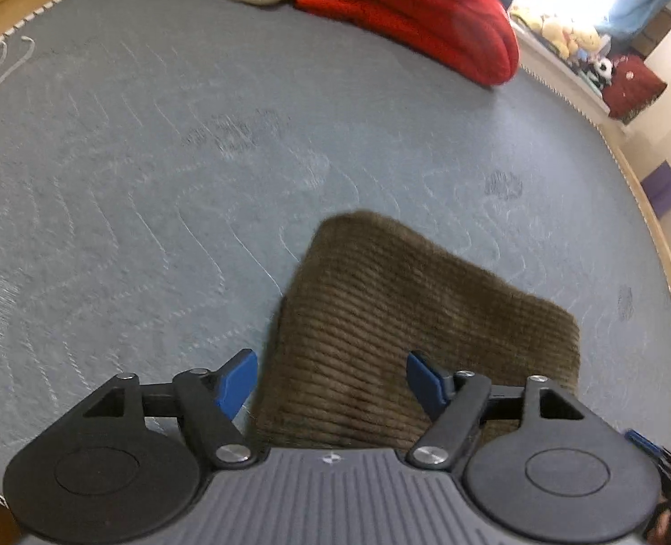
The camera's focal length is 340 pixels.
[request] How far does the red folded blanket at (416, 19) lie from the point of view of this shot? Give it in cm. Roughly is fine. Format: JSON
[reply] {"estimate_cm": 55}
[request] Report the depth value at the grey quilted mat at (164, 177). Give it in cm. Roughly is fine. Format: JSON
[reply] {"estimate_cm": 28}
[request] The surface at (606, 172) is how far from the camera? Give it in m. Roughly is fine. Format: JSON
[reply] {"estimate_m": 0.87}
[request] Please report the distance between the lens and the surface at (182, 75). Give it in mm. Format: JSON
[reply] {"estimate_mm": 358}
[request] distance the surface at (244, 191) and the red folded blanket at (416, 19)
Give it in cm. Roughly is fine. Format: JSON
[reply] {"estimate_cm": 59}
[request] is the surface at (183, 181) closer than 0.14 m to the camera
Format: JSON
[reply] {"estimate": false}
